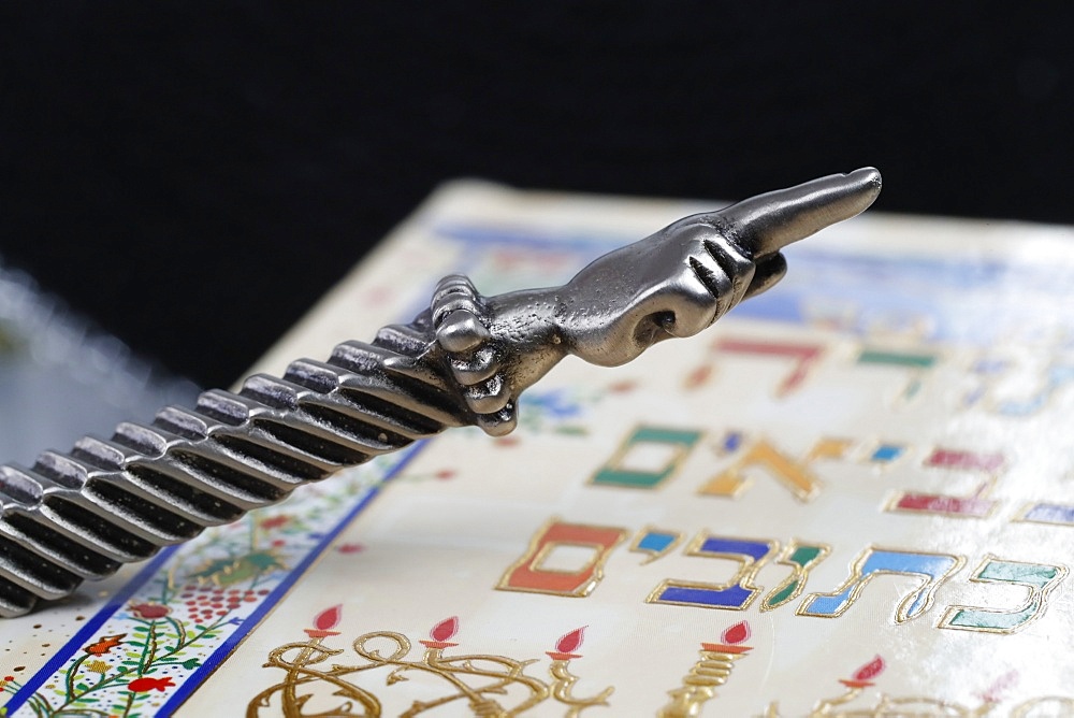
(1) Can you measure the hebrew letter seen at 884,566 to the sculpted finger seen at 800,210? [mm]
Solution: ~37 mm
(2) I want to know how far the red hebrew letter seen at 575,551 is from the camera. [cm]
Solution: 23.3 cm from the camera.
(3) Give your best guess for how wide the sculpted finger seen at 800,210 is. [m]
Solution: Something like 0.005 m.
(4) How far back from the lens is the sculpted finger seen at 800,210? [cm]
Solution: It's about 21.3 cm away.
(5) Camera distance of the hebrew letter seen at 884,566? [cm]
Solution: 22.5 cm from the camera.
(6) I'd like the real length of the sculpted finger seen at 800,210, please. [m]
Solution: Somewhere around 0.014 m.
